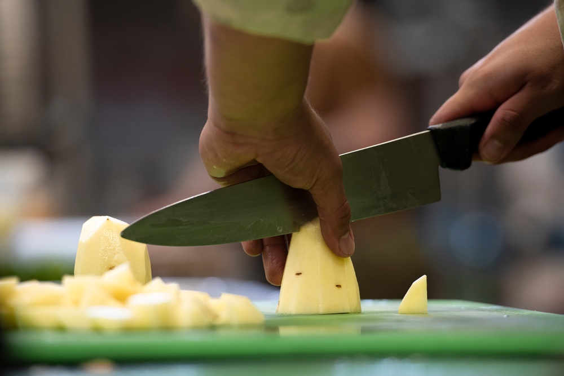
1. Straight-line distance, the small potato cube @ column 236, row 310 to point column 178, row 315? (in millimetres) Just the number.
35
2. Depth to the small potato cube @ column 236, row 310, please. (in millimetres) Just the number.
543
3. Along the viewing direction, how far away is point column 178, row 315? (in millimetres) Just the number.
526
